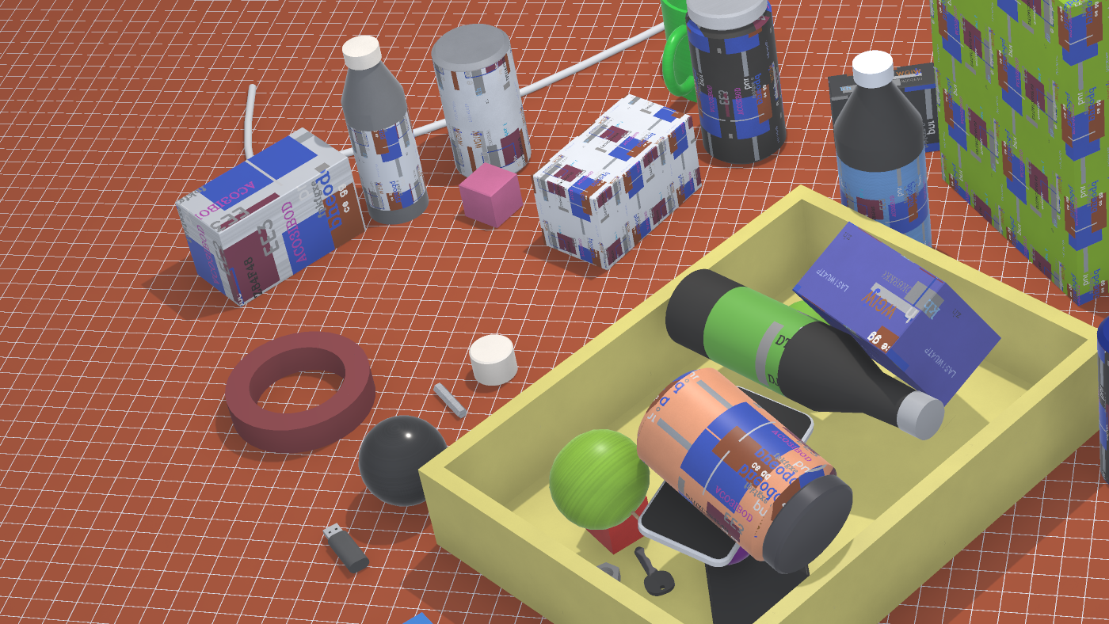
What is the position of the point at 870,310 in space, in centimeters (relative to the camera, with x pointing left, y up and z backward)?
(-22.0, 0.1, -183.0)

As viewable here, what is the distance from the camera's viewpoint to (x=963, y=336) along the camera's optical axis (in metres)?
1.827

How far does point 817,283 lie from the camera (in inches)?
73.94

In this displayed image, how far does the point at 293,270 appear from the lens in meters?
2.168

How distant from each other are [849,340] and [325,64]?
732 mm

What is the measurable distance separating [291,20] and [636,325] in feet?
2.201

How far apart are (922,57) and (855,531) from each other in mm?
576

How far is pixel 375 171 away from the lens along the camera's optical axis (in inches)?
85.35

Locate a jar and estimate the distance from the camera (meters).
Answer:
(744, 469), 1.731 meters

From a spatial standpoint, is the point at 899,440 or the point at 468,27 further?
the point at 468,27

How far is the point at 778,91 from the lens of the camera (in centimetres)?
216.5

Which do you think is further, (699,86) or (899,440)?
(699,86)

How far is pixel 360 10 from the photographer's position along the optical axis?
96.94 inches

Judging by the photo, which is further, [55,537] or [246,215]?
[246,215]

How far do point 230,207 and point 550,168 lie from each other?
10.27 inches

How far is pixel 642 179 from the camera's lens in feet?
6.915

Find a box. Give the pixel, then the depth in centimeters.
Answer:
(271, 216), 212.7 centimeters

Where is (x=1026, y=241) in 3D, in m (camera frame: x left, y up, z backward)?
(-0.365, 0.054, -2.035)

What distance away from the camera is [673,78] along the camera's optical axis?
7.278ft
